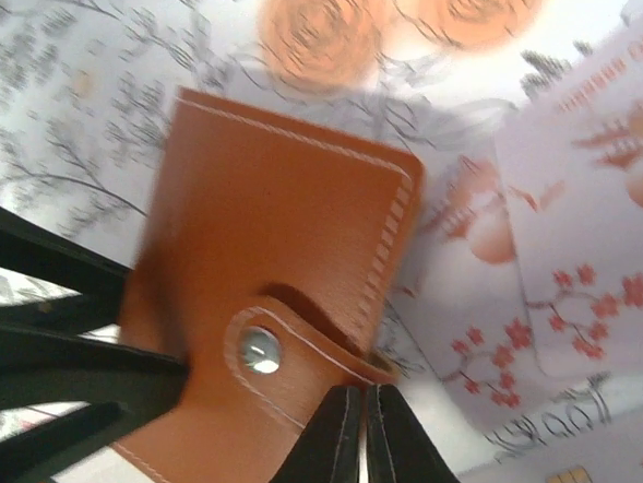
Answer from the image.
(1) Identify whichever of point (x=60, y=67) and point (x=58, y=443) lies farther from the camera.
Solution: Point (x=60, y=67) is deeper.
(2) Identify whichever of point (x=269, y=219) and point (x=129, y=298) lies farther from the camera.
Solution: Point (x=129, y=298) is deeper.
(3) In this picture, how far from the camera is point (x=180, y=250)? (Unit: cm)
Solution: Around 12 cm.
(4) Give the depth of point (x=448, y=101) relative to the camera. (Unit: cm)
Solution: I'd say 11 cm.
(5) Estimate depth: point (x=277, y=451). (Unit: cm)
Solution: I'd say 11 cm.
